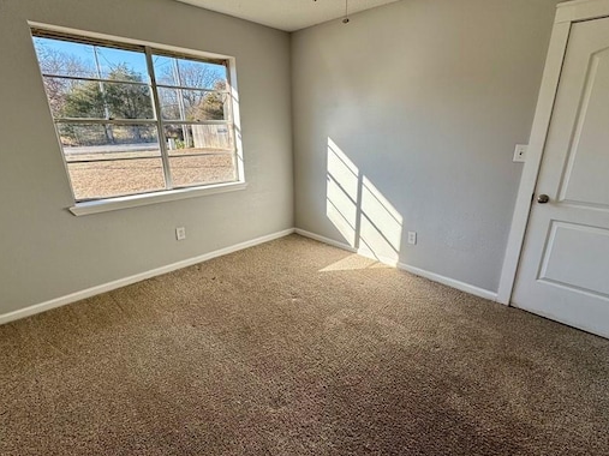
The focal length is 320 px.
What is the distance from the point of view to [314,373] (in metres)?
1.82

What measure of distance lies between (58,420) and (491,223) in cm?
295

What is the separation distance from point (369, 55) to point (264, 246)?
2268 millimetres

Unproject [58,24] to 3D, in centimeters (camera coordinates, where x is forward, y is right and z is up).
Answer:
(223, -165, 137)

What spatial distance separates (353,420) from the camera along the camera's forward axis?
5.00 feet

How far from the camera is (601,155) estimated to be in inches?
73.2

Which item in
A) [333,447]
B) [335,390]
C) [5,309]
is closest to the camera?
[333,447]

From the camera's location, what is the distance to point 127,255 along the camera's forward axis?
287 centimetres

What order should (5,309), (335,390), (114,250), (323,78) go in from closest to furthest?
(335,390) → (5,309) → (114,250) → (323,78)

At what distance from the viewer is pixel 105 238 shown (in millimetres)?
2713

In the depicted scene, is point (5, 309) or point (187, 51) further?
point (187, 51)

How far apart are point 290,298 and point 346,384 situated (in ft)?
3.26

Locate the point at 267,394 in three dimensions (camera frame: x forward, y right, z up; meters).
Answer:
(1.70, -0.19, -0.89)

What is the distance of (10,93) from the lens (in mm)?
2138

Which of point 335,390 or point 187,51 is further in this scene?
point 187,51

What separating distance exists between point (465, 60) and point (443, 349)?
2069mm

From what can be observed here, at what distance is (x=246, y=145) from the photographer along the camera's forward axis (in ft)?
11.3

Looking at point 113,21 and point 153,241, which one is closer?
point 113,21

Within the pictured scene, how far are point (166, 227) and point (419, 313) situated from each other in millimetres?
2378

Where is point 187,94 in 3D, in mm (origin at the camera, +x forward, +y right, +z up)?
(3061, -1089, 1264)

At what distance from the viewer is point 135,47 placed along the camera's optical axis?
8.79ft

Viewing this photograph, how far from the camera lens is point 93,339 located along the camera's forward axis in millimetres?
2177

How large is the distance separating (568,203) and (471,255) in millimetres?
768
